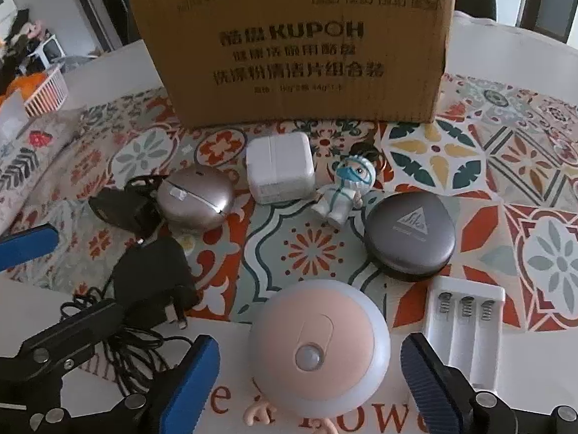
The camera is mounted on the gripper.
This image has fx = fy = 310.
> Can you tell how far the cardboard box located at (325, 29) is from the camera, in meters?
The cardboard box located at (325, 29) sits about 0.165 meters away.
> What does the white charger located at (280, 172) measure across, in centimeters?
Somewhere near 4.3 centimeters.
